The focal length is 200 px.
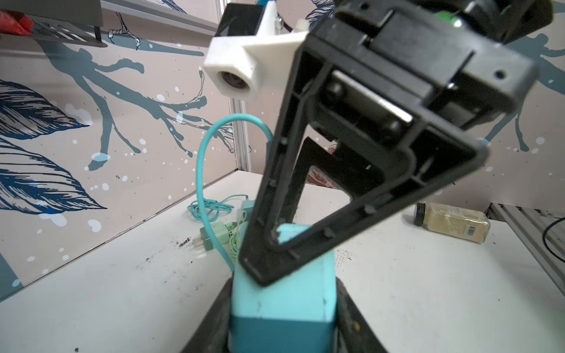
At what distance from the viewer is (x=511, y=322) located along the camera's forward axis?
239 millimetres

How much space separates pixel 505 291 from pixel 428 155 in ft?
1.233

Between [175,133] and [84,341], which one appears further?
[175,133]

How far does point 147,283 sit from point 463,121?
40.3cm

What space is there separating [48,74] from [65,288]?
0.332 metres

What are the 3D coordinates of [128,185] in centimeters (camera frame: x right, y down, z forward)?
(-35.6, 3.0, 46.2)

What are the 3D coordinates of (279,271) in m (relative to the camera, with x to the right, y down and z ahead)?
(-0.001, 0.033, 0.070)

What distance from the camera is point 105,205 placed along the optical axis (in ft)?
1.401

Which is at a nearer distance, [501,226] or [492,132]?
[501,226]

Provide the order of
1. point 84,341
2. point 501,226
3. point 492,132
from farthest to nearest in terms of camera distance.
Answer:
point 492,132
point 501,226
point 84,341

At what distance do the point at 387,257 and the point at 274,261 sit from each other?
33.8 cm

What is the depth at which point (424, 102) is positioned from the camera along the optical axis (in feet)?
0.195

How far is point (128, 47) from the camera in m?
0.429

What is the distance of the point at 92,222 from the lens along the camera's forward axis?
0.410 m

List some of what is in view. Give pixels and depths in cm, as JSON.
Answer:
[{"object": "teal plug", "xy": [281, 293], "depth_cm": 7.3}]

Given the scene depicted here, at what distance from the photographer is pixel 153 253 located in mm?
364

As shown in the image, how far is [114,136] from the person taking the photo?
1.412 feet

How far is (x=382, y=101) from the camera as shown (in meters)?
0.061
